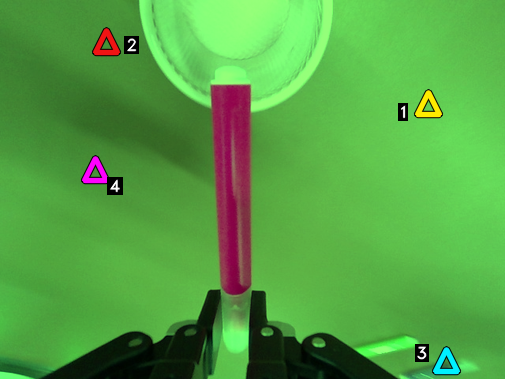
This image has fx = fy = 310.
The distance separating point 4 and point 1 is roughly 32 centimetres.
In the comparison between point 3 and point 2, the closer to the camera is point 2.
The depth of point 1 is 27 centimetres.
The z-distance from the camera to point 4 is 30 centimetres.
